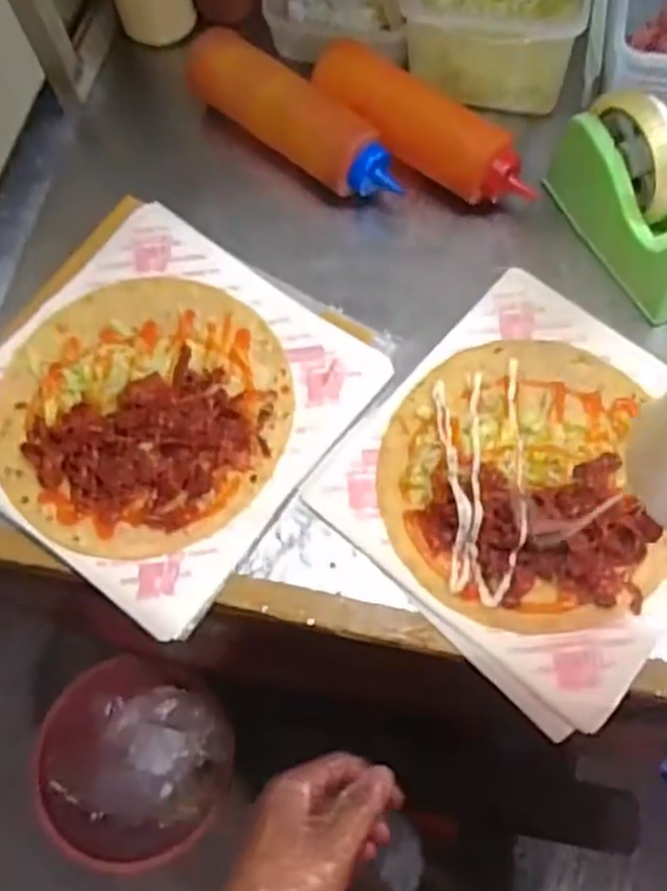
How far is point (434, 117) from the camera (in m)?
0.618
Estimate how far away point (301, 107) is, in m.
0.620
